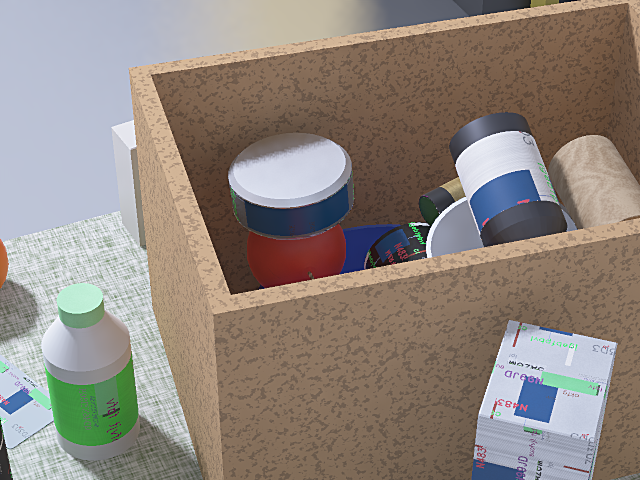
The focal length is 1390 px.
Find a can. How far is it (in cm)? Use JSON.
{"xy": [291, 186], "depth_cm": 93.3}
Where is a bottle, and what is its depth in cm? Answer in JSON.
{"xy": [505, 180], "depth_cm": 87.7}
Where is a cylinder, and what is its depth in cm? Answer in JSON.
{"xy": [594, 182], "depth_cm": 89.1}
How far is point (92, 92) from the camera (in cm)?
256.2
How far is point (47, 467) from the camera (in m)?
0.962
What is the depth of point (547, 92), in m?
1.052
